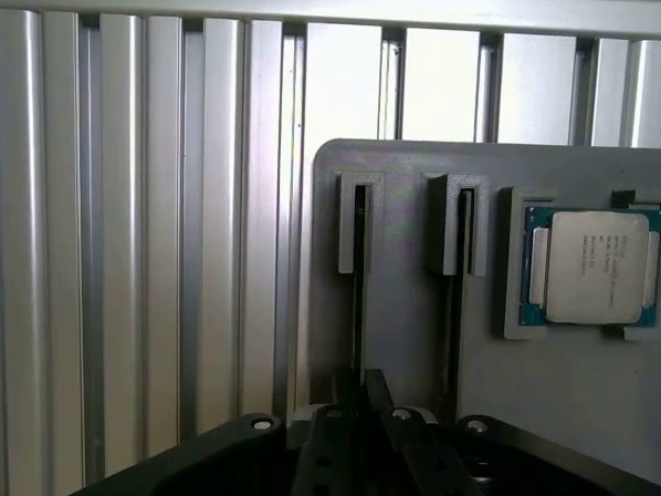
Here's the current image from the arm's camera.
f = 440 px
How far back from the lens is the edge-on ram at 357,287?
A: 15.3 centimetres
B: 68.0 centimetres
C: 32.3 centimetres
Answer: A
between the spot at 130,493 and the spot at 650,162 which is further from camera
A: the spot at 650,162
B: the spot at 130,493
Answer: A
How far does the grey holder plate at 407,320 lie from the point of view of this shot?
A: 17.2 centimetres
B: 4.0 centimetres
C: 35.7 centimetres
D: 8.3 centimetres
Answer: A
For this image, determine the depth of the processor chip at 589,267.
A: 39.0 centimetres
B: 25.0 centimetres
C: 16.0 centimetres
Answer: C
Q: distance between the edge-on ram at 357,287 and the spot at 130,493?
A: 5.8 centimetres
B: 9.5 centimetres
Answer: B
